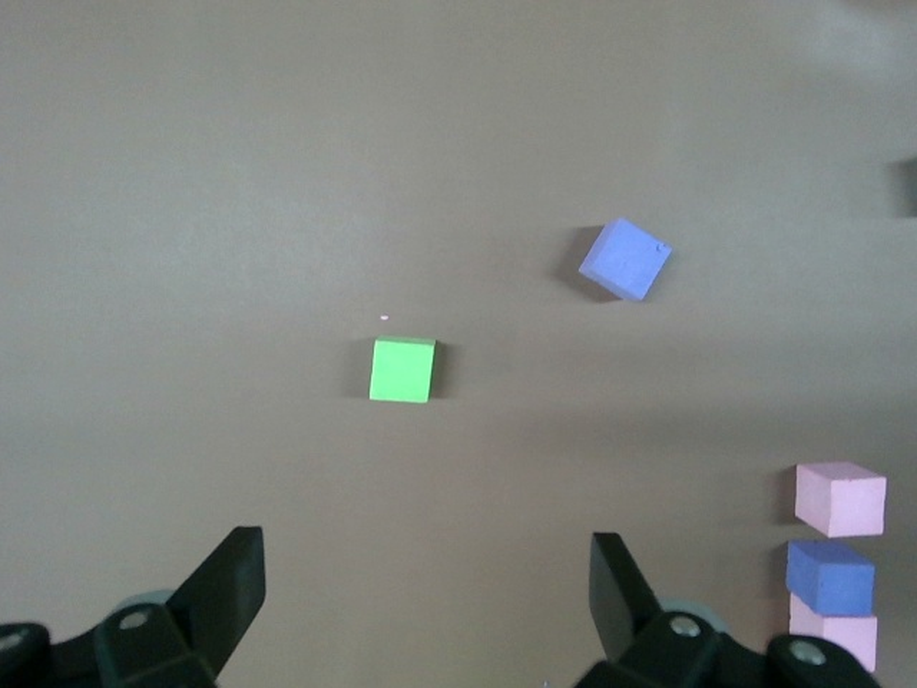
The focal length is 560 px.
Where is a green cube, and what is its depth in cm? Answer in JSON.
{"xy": [403, 361], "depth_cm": 56.1}
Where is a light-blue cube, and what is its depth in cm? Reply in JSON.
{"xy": [625, 258], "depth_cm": 56.2}
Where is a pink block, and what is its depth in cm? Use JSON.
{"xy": [838, 495], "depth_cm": 58.3}
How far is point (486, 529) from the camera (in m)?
0.643
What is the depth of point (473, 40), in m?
0.591
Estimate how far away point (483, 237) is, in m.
0.611
